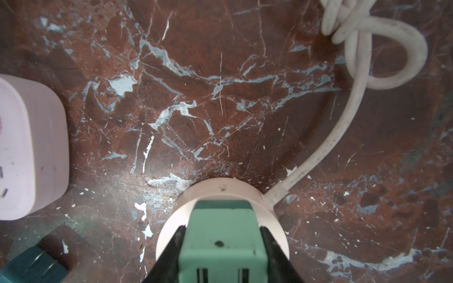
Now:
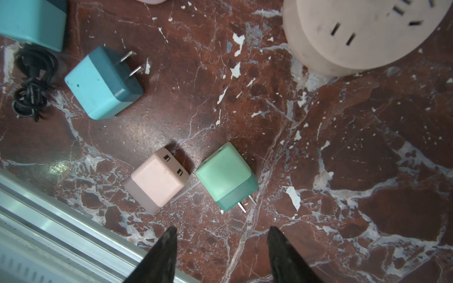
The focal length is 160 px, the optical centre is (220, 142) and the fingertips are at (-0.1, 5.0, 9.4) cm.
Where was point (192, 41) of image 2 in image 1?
[99, 218]
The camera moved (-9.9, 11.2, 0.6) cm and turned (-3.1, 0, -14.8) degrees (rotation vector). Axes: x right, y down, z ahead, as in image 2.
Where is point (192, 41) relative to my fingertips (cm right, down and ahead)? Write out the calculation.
Same point in image 1: (99, 218)
Lens distortion: small, but non-square pixels can throw off triangulation
Depth by eye ≈ 14.4 cm
Right of the camera ≈ -2.5 cm
Down from the camera ≈ -8.6 cm
From the fingertips = (right, down, depth) − fingertips = (-2.5, -8.6, 14.4) − (-0.1, 5.0, 9.4) = (-2.4, -13.6, 5.0) cm
Between the fingers? no
